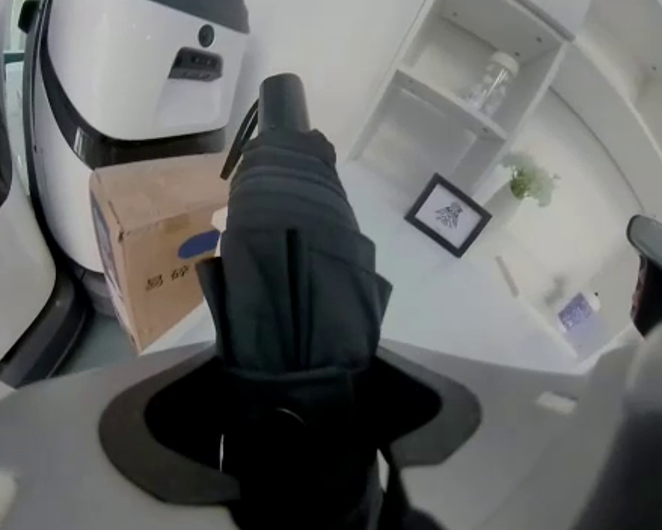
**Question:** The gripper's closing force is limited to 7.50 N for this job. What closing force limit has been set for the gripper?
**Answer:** 7.50 N

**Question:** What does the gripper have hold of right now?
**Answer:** A folded black umbrella

**Question:** Please give distance of the folded dark umbrella @ (288, 225) from the cardboard box @ (157, 243). I need it in centimeters. Tell me briefly.
**Answer:** Roughly 32 cm in a straight line.

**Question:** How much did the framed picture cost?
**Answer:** I can't tell the picture's price from a photo.

**Question:** Can you tell how far the folded dark umbrella @ (288, 225) is from the camera (centimeters)? Tell me briefly.
**Answer:** Roughly 8 cm.

**Question:** Can you tell how far the surface at (231, 118) is from the camera (centimeters)? Tell me briefly.
**Answer:** Approximately 75 cm.

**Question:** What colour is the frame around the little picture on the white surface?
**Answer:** Black

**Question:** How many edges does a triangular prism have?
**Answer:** A triangular prism has nine edges.

